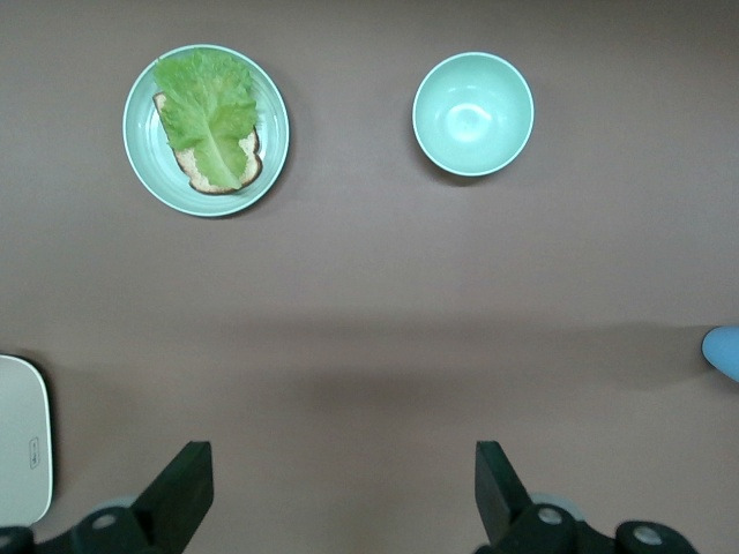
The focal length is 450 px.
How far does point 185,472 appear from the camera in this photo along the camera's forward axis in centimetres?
13.0

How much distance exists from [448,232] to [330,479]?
0.367 metres

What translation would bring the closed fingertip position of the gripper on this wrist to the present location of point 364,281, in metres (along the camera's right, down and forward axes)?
(-0.001, -0.064, 0.409)

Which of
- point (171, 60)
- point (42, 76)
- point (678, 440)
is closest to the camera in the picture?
point (171, 60)

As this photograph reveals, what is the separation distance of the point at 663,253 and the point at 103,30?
2.458 feet

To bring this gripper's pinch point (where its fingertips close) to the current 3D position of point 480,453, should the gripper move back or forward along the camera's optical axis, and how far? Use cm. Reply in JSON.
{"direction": "back", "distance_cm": 2.2}

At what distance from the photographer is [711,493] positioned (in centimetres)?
60.0

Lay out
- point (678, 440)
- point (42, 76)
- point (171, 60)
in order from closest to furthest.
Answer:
point (171, 60) < point (42, 76) < point (678, 440)

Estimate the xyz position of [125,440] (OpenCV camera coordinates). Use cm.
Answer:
(-33.8, 21.6, 60.6)

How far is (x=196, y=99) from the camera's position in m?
0.520

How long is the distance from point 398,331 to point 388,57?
340 millimetres

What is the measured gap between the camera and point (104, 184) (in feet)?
1.852

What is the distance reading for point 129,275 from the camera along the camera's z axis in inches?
22.75

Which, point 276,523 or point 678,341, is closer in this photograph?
point 678,341

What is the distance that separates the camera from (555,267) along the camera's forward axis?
0.567 meters

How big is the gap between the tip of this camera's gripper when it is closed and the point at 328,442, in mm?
465

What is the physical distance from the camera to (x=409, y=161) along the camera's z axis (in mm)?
555

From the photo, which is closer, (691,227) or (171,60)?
(171,60)

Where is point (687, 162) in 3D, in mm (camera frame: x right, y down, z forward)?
(389, -149, 549)

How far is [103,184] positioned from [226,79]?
0.691 ft

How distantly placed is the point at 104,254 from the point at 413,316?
40.8 centimetres

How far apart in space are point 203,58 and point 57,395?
18.94 inches

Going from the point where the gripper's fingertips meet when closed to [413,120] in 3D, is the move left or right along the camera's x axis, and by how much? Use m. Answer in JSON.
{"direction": "right", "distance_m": 0.056}

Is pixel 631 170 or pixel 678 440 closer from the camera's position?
pixel 631 170

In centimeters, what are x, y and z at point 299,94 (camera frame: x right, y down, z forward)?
(-9.0, -23.1, 54.8)

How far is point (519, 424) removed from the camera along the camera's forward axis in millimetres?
593

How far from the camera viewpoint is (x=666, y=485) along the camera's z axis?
60.0cm
